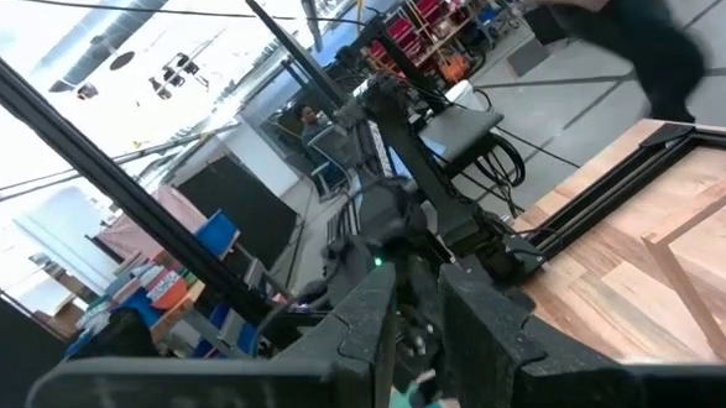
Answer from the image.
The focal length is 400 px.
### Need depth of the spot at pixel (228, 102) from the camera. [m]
4.95

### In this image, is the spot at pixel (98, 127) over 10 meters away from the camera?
No

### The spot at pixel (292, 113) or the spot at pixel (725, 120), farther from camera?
spot at pixel (292, 113)

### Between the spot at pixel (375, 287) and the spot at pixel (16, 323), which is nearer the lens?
spot at pixel (375, 287)

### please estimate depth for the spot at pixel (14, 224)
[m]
3.45

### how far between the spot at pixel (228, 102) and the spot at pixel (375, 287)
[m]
5.27

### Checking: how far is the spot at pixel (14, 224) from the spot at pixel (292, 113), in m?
2.94

